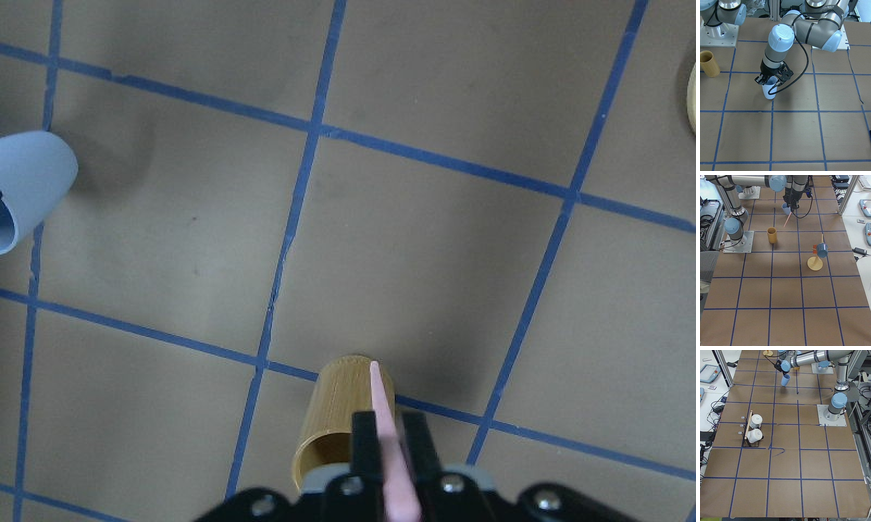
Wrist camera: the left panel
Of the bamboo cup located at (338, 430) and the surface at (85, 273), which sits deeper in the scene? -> surface at (85, 273)
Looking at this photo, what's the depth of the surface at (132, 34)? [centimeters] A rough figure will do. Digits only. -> 44
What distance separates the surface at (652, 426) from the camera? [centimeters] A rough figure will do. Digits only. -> 50
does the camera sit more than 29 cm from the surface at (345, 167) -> yes
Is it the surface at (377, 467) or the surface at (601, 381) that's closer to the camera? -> surface at (377, 467)
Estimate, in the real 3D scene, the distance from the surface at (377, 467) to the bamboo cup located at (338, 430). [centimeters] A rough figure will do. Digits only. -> 27
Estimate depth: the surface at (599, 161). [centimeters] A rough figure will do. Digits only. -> 44
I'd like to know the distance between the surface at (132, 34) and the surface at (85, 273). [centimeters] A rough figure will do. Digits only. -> 23
